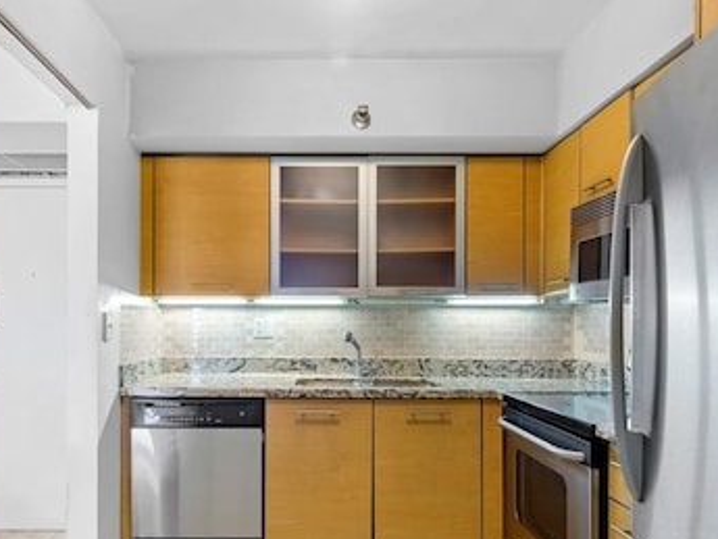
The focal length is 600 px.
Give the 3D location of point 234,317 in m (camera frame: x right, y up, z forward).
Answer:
(-0.73, -0.28, 3.41)

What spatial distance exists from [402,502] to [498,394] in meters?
0.69

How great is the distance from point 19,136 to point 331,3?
189cm

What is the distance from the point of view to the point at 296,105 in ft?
10.0

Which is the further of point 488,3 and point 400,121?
point 400,121

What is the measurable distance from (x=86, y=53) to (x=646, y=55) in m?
2.12

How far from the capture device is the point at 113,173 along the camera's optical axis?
2723 millimetres

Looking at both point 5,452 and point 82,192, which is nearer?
point 82,192

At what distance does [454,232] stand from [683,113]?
7.33 ft

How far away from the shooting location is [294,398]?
2.85m

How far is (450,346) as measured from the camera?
138 inches

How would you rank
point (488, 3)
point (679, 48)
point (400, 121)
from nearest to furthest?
point (679, 48), point (488, 3), point (400, 121)

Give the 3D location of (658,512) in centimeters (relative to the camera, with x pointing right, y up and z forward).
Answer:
(53, -44, 110)

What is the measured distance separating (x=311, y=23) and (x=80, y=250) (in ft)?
4.58

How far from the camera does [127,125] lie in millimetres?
2979

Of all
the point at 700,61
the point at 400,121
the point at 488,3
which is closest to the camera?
the point at 700,61

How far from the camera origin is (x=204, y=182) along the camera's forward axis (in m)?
3.22

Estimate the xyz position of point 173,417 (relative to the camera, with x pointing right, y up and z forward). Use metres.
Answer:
(-0.90, -0.71, 2.76)

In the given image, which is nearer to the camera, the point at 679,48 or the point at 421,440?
the point at 679,48

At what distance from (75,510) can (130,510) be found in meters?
0.39

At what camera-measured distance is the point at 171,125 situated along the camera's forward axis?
118 inches

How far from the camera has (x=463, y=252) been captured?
329cm

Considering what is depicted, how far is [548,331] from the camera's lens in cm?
354
